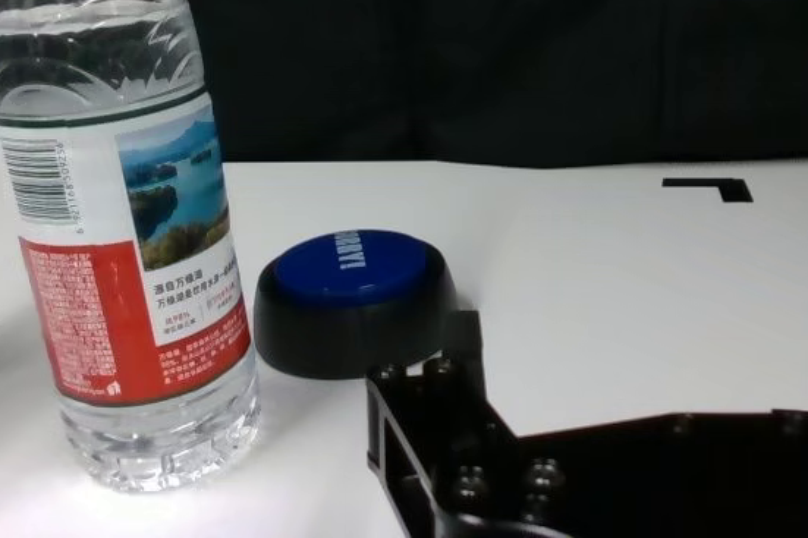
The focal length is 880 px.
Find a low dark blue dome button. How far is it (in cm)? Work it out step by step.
Pixel: (352, 302)
Edge pixels: (255, 304), (453, 304)
Span in the image = 453 − 255 = 198 px
Real span ≈ 8.1 cm
Distance from the camera = focal length × real span / span in the image = 880 × 8.1 / 198 = 36.0 cm
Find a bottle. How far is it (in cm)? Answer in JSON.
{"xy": [78, 32], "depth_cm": 23.5}
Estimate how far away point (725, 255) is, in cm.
42.9
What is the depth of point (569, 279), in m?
0.418
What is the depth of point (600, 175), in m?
0.560
